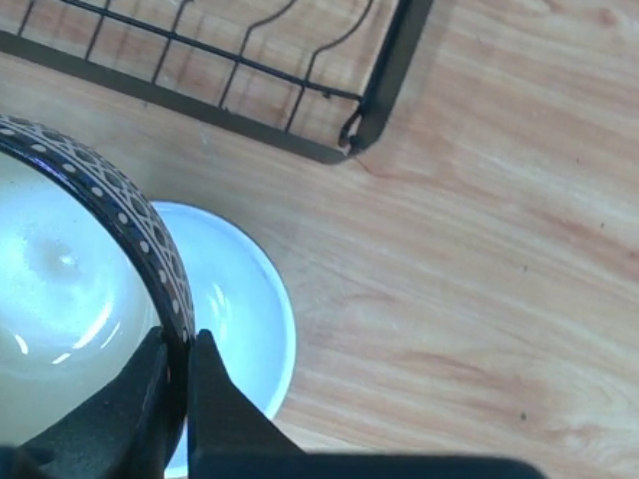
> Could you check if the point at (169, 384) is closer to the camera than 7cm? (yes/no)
No.
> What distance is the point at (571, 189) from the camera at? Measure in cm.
36.7cm or so.
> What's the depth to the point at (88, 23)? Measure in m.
About 0.318m from the camera.
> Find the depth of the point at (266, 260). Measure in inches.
I'd say 10.2in.
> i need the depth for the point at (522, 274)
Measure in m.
Its depth is about 0.363m.
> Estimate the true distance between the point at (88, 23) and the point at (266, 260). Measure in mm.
Roughly 171mm.
